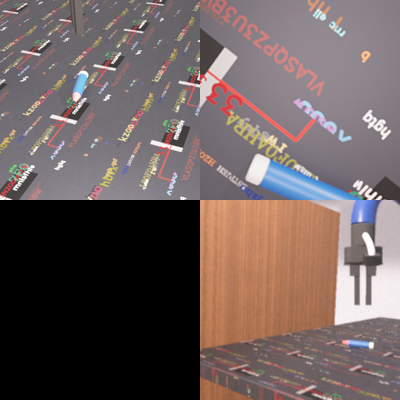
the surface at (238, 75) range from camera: 210 millimeters
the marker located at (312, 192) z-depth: 205 millimeters
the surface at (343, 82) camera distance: 208 millimeters
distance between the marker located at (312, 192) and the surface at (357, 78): 66 millimeters
